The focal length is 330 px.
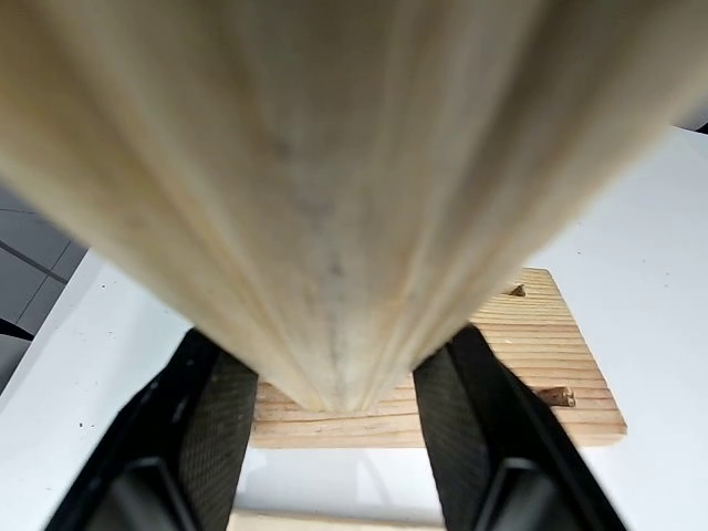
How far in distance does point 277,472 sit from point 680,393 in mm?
288

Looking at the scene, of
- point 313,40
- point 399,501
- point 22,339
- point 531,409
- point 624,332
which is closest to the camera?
point 313,40

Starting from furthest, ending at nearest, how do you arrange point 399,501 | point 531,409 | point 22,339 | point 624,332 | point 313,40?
point 624,332 > point 22,339 > point 399,501 > point 531,409 > point 313,40

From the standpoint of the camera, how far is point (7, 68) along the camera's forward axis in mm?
47

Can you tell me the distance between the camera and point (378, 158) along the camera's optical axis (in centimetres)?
4.0

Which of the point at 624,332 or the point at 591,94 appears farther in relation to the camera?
the point at 624,332

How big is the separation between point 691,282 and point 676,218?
9.3cm

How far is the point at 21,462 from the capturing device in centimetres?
17.6

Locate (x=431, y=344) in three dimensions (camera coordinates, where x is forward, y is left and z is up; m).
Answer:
(0.070, -0.017, -0.012)

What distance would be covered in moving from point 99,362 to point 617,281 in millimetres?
405

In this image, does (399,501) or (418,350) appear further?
(399,501)

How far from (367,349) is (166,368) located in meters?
0.040

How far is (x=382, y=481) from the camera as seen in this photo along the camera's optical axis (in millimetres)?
171

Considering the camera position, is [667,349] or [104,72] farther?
[667,349]

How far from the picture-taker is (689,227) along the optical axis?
0.352 meters

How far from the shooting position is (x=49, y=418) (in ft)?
0.621

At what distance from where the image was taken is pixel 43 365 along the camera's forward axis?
0.204 meters

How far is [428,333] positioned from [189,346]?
0.049 metres

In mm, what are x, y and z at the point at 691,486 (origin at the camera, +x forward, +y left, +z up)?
(205, -217, -127)

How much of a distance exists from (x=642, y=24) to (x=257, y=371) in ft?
0.288

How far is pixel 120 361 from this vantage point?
8.33 inches

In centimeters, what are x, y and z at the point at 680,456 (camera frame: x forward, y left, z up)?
(21.5, -21.8, -11.2)

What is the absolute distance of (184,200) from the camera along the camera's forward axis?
0.046m
